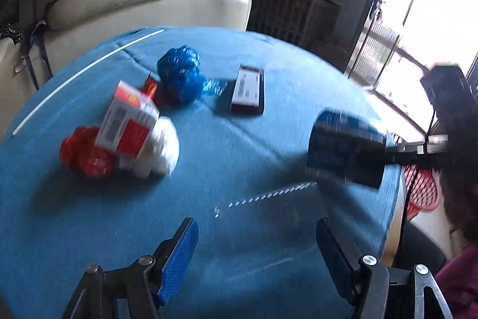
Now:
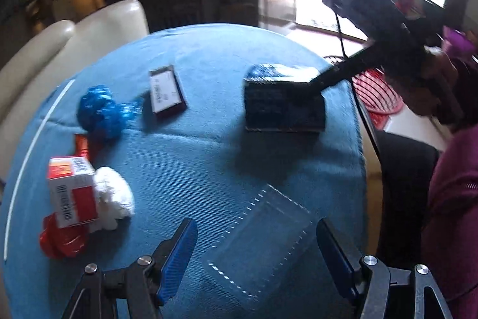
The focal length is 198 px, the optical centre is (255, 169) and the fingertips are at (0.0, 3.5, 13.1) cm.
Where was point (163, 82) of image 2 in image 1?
[250, 80]
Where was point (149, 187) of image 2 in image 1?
[195, 161]
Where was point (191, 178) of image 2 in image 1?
[237, 175]
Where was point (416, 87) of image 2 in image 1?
[461, 197]
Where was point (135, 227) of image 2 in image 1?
[163, 188]
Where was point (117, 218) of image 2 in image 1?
[152, 170]
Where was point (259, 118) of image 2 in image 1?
[322, 157]
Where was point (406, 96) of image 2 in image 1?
[450, 201]
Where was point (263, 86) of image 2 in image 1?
[334, 131]
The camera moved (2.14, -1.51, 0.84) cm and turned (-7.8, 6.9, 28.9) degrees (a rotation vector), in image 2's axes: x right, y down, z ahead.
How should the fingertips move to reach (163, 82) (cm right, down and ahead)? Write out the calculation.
Same point in image 1: (250, 80)
Lens distortion: too large to triangulate
Estimated depth ≈ 25.5 cm
Right of the camera ≈ -13.9 cm
Down from the camera ≈ -13.1 cm
Offset = (right, down, depth) - fingertips = (-13.9, -13.1, 25.5) - (0.0, 3.5, 13.1) = (-13.9, -16.6, 12.4) cm
Between the fingers? no
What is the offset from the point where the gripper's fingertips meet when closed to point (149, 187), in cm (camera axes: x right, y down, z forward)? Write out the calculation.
Same point in image 1: (195, 161)
Lens distortion: too large to triangulate
Estimated depth ≈ 18.1 cm
Right of the camera ≈ -10.8 cm
Down from the camera ≈ 1.9 cm
Offset = (right, down, depth) - fingertips = (-10.8, 1.9, 18.1) - (0.0, 3.5, 13.1) = (-10.8, -1.6, 5.0) cm
Between the fingers? no
